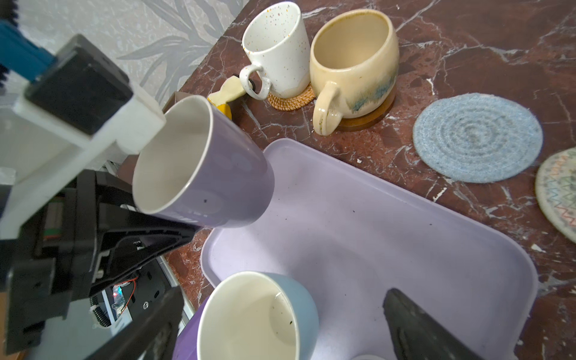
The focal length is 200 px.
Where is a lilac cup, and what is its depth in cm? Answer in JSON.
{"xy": [202, 168], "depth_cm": 12.3}
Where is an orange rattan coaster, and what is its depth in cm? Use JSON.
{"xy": [291, 100], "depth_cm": 35.0}
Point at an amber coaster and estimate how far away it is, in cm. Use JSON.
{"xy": [367, 119], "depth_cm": 27.2}
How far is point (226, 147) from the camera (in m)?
0.136
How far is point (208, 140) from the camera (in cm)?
12.4
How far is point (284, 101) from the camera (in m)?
0.355
